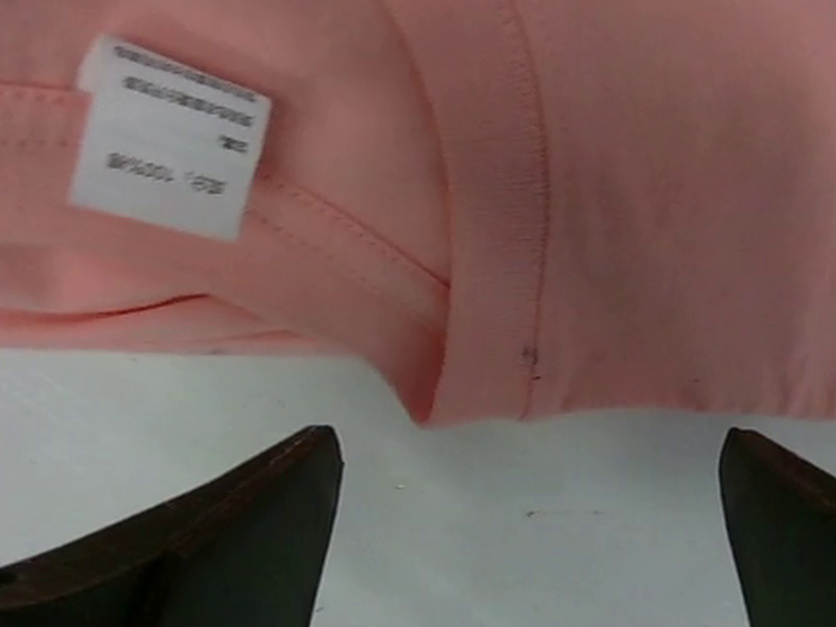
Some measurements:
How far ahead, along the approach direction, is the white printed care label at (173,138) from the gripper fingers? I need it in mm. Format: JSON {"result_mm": 15}
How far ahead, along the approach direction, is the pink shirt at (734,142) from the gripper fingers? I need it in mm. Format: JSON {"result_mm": 43}
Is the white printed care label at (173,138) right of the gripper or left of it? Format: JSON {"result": "left"}
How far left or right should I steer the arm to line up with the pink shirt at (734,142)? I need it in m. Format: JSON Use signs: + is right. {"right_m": 0.040}
